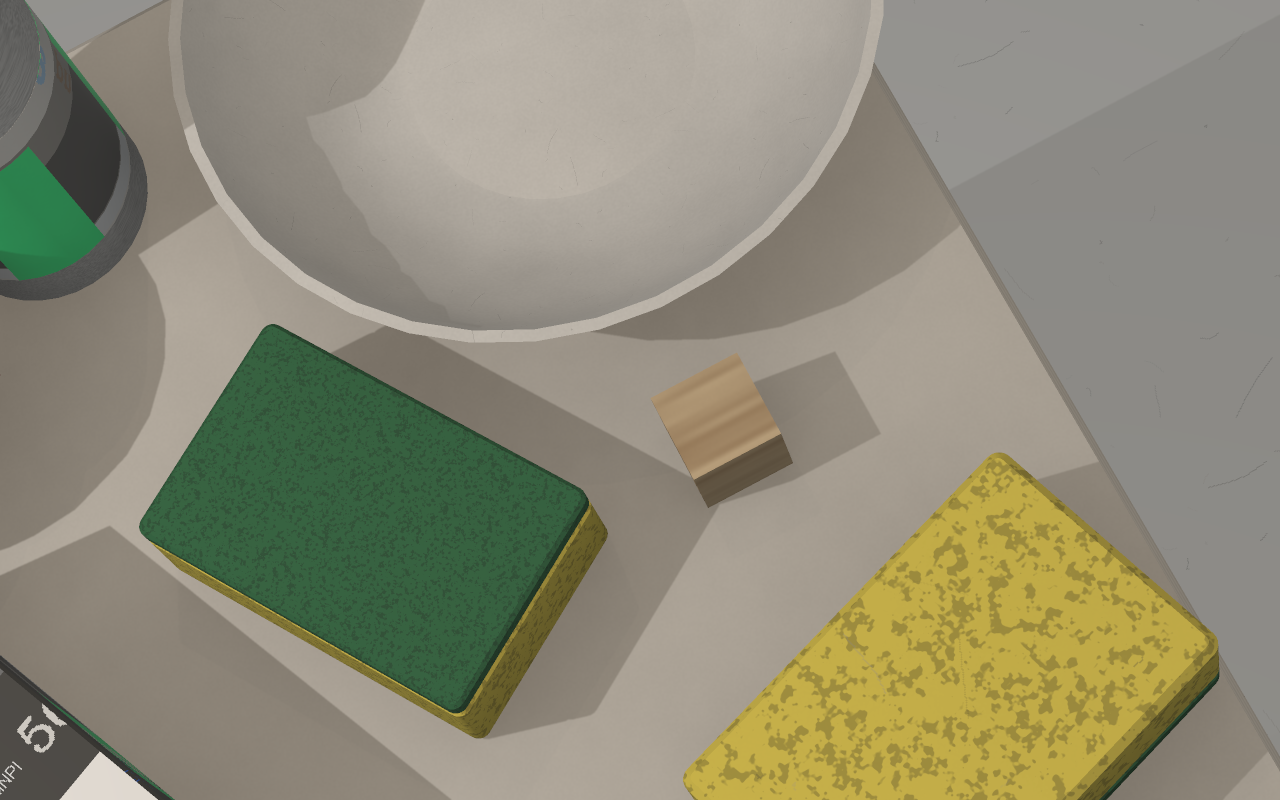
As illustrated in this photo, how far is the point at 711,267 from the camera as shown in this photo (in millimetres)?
818

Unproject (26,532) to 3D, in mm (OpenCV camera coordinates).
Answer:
(-151, 33, 871)

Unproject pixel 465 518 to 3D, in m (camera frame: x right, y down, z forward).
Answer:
(-0.040, 0.027, 0.819)

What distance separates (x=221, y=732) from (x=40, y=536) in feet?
0.229

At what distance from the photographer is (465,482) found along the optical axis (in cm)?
82.2

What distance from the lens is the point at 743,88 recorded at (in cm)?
87.1

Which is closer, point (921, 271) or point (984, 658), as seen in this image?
point (984, 658)

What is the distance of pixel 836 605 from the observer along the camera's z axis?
832mm

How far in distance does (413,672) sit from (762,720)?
0.266ft

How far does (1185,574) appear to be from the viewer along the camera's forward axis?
151.5 cm

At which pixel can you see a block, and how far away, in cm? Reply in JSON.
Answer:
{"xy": [722, 430], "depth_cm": 82.6}

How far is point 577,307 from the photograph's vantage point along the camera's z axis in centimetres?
83.9

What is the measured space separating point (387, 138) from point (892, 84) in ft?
2.460

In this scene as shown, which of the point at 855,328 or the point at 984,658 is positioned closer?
the point at 984,658

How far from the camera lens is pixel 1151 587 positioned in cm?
79.0

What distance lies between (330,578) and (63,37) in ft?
3.000

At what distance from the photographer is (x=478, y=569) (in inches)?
32.08
